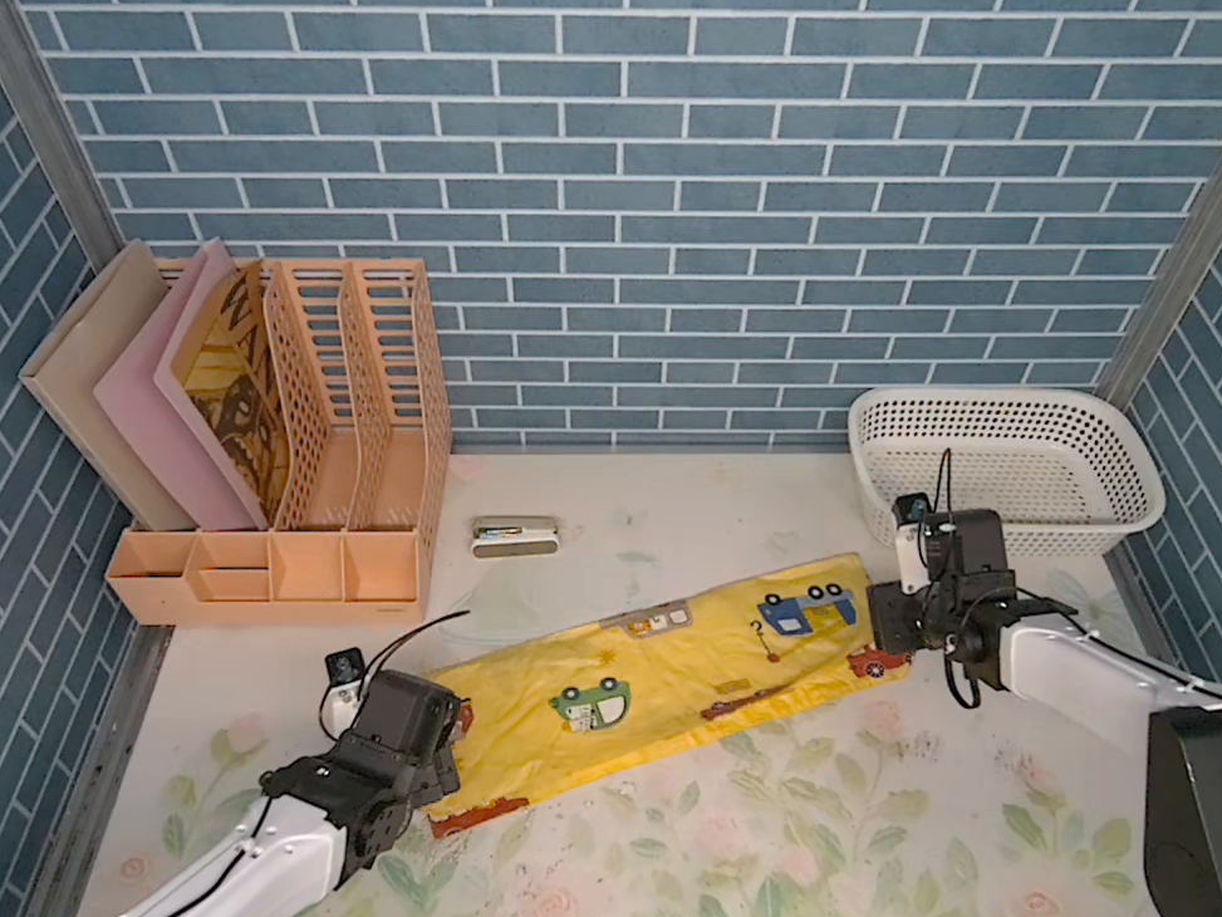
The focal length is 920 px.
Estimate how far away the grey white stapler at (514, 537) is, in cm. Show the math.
Endpoints: (467, 537), (562, 537)
Actual span ≈ 11.3 cm
Span in pixels = 562 − 467 = 95 px
Distance = focal length × actual span ÷ span in pixels = 920 × 11.3 ÷ 95 = 109.4 cm
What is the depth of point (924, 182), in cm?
98.1
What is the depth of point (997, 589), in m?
0.76
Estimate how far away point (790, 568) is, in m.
1.11
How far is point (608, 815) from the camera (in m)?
0.91
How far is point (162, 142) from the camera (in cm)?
93.9
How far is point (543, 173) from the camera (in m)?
0.97
